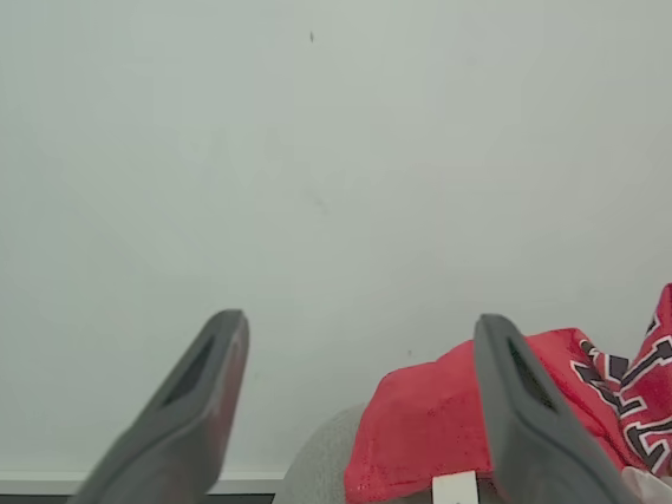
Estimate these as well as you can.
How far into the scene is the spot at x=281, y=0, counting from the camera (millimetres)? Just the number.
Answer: 560
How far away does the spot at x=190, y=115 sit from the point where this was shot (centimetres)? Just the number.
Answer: 58.7
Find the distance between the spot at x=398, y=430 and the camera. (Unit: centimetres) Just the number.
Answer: 32.2
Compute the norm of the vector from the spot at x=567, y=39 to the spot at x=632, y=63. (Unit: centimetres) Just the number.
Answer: 7.9
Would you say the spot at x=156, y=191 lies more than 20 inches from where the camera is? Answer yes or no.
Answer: Yes.
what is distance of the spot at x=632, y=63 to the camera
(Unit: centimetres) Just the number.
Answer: 60.5
